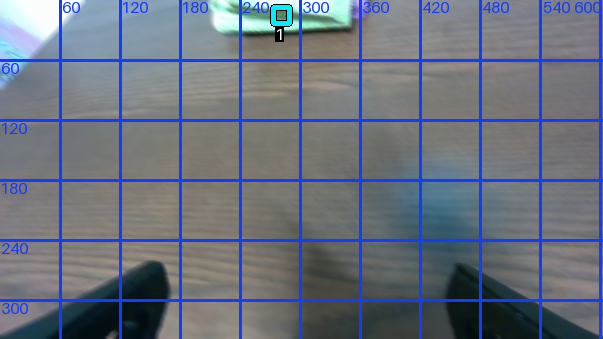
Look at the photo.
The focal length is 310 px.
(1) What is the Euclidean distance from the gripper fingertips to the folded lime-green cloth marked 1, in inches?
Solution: It measures 12.0 inches.
